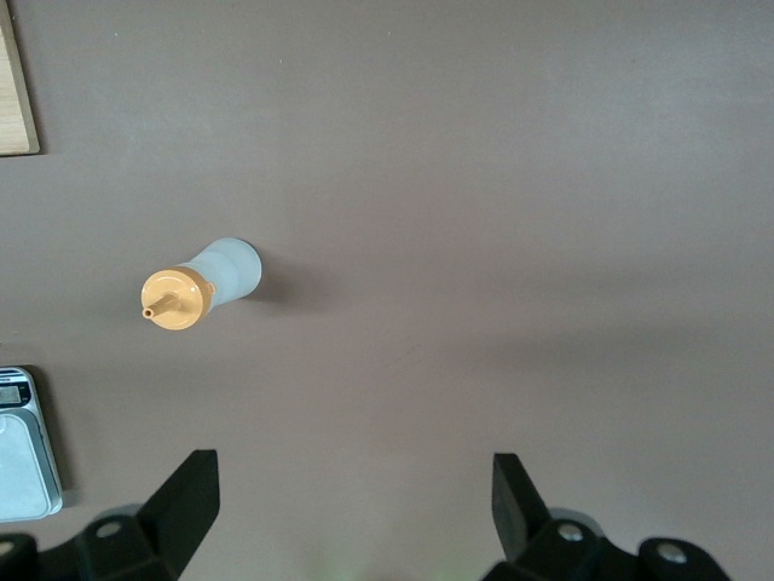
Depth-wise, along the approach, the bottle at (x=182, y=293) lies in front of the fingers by 22.8 cm.
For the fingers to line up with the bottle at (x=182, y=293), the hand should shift 15.9 cm left.
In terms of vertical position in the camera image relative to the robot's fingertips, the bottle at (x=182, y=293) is further up.
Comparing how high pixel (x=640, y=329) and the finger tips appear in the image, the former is higher.
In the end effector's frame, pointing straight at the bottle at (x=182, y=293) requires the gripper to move up.
